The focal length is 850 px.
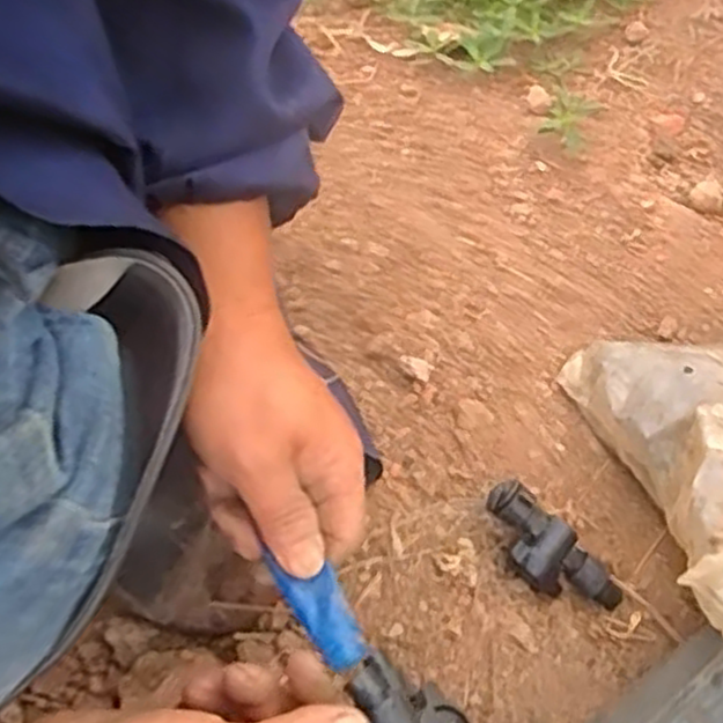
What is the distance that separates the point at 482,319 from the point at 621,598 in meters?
0.231

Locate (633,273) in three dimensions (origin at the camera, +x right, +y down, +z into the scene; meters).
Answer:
(0.231, -0.075, 0.689)

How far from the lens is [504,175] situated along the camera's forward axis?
31.54 inches

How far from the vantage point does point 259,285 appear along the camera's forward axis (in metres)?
0.397

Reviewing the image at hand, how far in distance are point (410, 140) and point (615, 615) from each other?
0.516 meters

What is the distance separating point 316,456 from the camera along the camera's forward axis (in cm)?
39.1

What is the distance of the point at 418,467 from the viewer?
55.7 cm

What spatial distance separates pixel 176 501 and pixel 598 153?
0.529m

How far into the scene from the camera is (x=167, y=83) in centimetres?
36.0

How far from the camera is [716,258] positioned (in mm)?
686

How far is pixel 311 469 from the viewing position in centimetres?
39.2

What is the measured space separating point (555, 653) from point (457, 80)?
647 mm

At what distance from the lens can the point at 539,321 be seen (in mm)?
646

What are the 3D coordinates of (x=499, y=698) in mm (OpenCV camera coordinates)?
(76, 180, 457)

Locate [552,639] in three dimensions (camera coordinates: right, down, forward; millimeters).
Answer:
(110, 158, 479)

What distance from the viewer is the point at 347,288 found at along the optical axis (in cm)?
65.5
